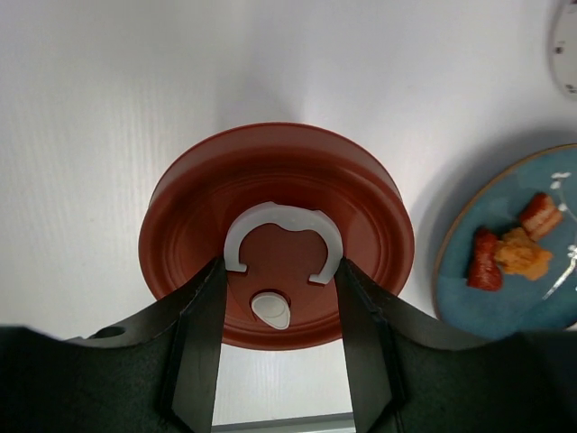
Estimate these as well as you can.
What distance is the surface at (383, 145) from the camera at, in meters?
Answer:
0.277m
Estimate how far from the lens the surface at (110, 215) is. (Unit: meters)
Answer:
0.262m
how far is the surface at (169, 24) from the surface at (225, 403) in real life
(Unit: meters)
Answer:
0.344m
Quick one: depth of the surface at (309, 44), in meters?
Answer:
0.238m
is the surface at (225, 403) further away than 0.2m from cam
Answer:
yes
